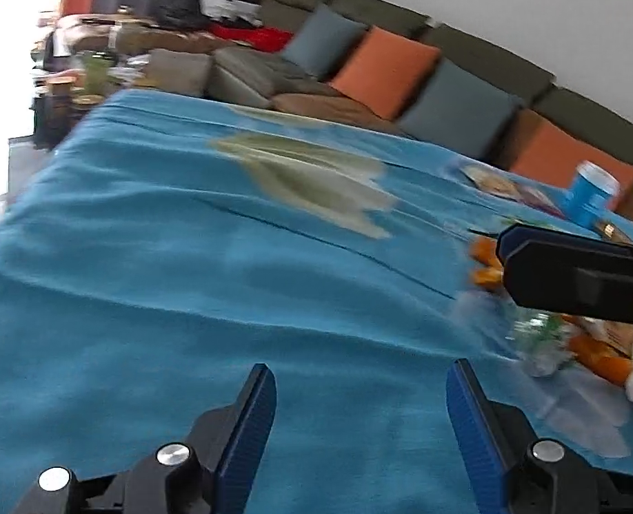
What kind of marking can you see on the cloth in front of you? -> It has a large pale, leaf- or petal-like pattern in cream and olive tones.
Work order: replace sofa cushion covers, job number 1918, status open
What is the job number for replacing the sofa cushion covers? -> The job number is 1918.
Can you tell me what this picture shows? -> A gripper's dark jaws reach over a surface covered in blue cloth, with a cushioned sofa behind it and a can and some packaged items off to the right.
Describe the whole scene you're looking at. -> A wrinkled blue cloth fills most of the view, with black gripper parts in the foreground and a blue can, clear plastic and orange items at the right. Behind it is a long sofa lined with orange, grey-blue and dark green cushions against a pale wall. At the upper left, a cluttered area with assorted objects sits near a bright opening.
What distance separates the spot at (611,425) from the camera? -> 18.6 cm.
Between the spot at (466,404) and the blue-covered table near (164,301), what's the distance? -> 13.5 cm.
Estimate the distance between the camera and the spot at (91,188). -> 22.3 cm.
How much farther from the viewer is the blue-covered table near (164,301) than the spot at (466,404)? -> 8.5 cm.
